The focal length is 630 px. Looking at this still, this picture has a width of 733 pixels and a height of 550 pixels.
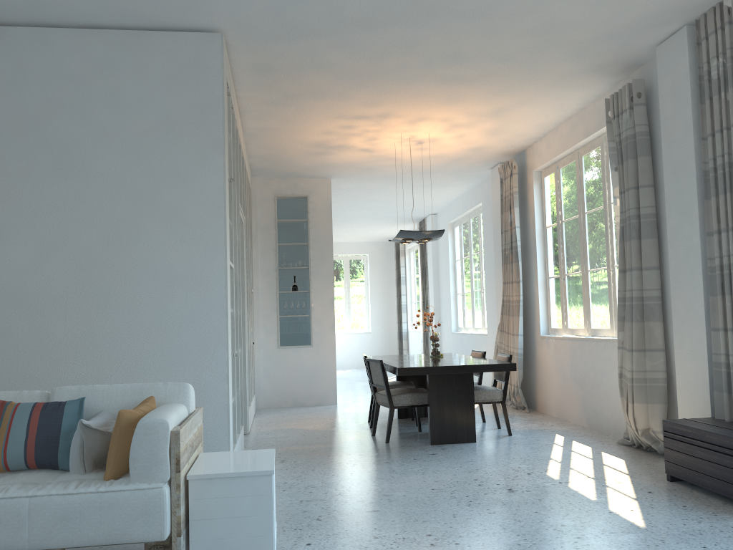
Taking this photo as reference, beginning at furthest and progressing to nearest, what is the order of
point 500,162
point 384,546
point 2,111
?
1. point 500,162
2. point 2,111
3. point 384,546

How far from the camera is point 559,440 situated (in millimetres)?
5843

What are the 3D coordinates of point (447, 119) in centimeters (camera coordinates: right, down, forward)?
(85, -171, 665)

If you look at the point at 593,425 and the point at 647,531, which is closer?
the point at 647,531

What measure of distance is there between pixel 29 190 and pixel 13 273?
0.56 m

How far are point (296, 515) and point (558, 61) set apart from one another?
4.04 m

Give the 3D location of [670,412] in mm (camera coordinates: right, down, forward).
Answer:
(2437, 1035, 5091)

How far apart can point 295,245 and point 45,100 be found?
4.93m

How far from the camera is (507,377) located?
20.3 feet

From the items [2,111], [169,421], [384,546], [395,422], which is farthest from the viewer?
[395,422]

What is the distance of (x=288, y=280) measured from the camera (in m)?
8.97

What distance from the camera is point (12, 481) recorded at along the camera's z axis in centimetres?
277

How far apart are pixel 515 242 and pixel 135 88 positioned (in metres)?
4.95

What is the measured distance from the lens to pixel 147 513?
2.59 metres

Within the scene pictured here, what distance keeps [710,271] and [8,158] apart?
190 inches

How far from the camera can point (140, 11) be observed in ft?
13.8

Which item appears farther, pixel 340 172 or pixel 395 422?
pixel 340 172

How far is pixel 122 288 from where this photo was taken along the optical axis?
14.0 ft

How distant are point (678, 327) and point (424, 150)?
397 centimetres

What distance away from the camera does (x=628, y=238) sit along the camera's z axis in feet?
17.2

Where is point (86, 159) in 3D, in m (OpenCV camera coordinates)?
(-1.89, -0.84, 4.30)

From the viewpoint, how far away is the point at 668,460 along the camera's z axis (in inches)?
169
